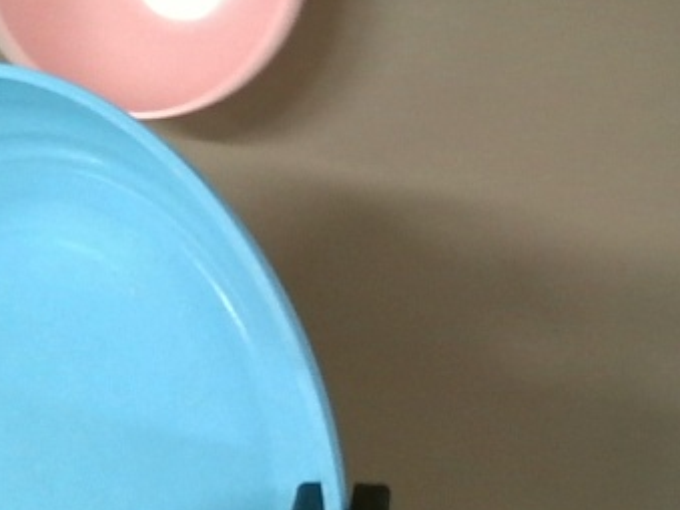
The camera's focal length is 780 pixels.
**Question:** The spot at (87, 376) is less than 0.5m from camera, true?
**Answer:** yes

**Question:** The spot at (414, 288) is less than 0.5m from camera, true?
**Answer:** yes

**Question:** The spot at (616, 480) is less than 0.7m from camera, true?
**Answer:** yes

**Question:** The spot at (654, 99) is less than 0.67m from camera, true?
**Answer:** yes

